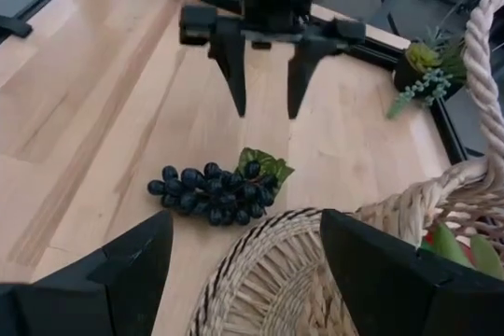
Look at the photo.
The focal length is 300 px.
If a sonar at the camera pinged, whose echo would come back first, the basket handle @ column 475, row 59 or the fruit @ column 156, row 186?
the basket handle

Which direction, right or left, is a sideways-moving arm going if it passes over the fruit @ column 156, row 186 before the basket handle @ column 475, row 59?
right

Along the image's horizontal, which way should someone push the basket handle @ column 475, row 59 to move it toward the fruit @ column 156, row 186, left or right?
left

In a depth map where nearer surfaces are rendered brighter, which of the basket handle @ column 475, row 59 or the fruit @ column 156, row 186 would appear brighter?
the basket handle

Would the basket handle @ column 475, row 59 have a bigger row number than the fruit @ column 156, row 186 in an image array where row 0 is the top?
no

